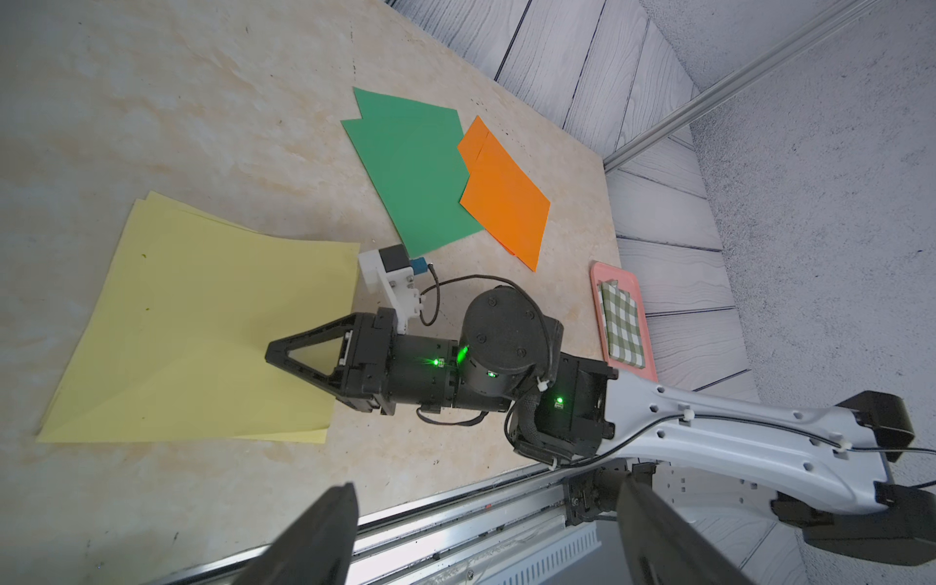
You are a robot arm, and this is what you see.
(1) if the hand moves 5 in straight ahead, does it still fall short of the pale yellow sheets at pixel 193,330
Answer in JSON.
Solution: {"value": true}
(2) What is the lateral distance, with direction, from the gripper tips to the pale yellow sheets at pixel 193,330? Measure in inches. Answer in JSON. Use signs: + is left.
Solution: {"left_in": 9.8}
